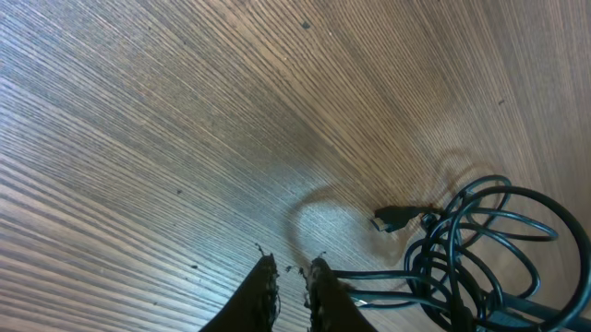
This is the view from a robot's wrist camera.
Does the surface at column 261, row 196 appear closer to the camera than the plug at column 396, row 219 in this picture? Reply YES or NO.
YES
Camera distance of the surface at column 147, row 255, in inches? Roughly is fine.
Around 8 inches.
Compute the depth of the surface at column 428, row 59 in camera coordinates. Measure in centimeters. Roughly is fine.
22 centimeters, roughly.
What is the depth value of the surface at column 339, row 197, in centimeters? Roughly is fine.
Its depth is about 25 centimeters.
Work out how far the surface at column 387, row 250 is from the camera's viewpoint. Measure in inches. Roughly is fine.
I'd say 12 inches.
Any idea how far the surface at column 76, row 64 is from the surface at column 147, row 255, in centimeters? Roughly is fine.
It's about 12 centimeters.
